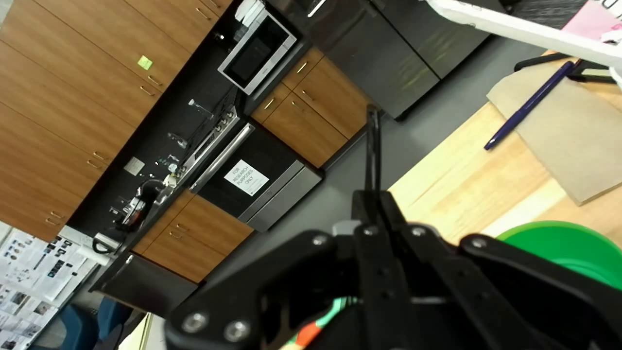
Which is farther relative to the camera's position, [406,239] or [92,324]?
[92,324]

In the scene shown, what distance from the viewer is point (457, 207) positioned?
45.3cm

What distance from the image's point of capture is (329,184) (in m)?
2.839

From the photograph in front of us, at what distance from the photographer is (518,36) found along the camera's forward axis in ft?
0.823

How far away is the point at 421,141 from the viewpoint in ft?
7.256

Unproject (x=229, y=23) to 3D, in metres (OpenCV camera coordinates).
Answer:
(-0.602, -1.115, 2.621)

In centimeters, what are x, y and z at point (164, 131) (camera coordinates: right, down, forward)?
(-126.5, -37.5, 305.8)

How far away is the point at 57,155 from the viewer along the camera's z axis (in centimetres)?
284.4

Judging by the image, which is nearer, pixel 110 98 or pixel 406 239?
pixel 406 239

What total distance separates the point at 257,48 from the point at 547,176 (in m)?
2.373

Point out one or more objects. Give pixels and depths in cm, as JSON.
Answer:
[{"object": "green bowl", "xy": [564, 253], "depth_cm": 31.2}]

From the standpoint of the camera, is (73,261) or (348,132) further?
(73,261)

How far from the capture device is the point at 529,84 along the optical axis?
1.554 feet

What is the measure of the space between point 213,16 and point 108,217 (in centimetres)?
221.9

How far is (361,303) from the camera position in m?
0.089

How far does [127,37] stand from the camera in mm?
2455

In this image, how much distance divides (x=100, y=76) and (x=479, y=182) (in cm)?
282.7

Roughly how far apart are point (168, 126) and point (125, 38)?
30.97 inches
